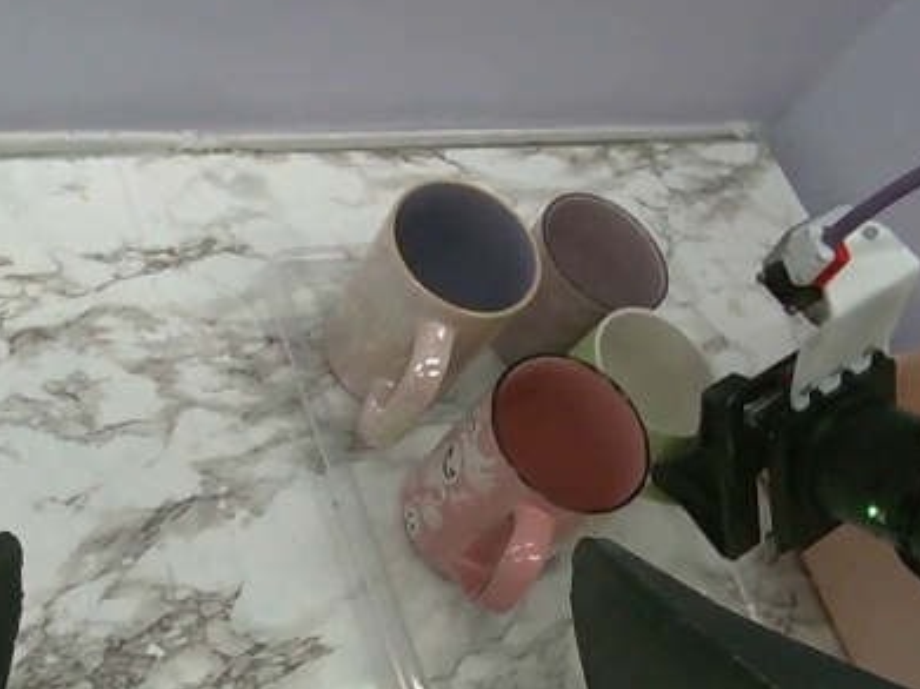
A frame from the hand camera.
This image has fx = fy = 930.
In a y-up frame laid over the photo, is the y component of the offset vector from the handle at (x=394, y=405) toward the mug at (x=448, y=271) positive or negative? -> positive
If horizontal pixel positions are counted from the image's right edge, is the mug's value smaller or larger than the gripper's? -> smaller
